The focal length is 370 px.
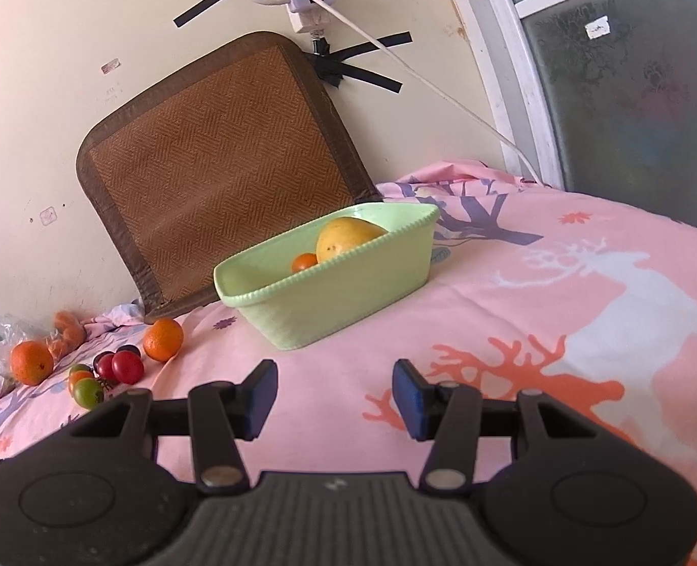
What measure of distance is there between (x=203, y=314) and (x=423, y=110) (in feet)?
1.44

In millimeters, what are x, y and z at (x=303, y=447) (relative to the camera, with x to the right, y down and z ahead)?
(-21, 79, 170)

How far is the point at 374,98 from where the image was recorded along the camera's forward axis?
0.53 meters

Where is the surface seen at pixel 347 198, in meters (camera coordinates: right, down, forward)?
(-0.001, -0.122, 0.537)

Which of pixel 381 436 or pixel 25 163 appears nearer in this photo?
pixel 381 436

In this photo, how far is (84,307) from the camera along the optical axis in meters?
0.53

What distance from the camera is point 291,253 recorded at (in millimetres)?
391

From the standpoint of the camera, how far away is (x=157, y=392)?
250 mm

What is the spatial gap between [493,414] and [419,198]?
432mm

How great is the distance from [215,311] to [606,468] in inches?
15.50

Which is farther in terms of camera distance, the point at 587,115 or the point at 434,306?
the point at 587,115

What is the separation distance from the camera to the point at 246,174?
502 mm

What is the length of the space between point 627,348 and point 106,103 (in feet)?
2.16

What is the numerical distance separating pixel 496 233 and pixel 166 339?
315mm

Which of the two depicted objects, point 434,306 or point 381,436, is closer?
point 381,436

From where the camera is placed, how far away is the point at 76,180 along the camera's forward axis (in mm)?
467

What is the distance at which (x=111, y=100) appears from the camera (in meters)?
0.44

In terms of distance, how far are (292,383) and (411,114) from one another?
0.47 m

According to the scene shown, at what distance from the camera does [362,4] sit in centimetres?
47.3

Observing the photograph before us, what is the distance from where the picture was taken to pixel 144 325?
47.4 centimetres

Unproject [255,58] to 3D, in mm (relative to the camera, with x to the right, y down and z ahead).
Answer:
(-128, -317, 456)

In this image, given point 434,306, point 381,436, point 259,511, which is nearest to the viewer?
point 259,511

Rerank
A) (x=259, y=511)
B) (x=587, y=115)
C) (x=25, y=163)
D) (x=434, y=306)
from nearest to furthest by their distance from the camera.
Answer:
(x=259, y=511), (x=434, y=306), (x=587, y=115), (x=25, y=163)
